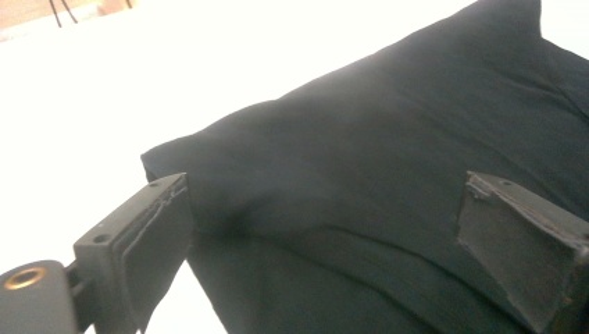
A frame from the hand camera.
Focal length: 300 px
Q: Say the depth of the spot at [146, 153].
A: Approximately 0.186 m.
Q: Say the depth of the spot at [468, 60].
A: Approximately 0.276 m.
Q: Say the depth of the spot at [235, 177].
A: Approximately 0.182 m.
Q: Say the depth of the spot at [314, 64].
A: Approximately 0.264 m.
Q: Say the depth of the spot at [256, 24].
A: Approximately 0.300 m.
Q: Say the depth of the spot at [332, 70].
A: Approximately 0.260 m.
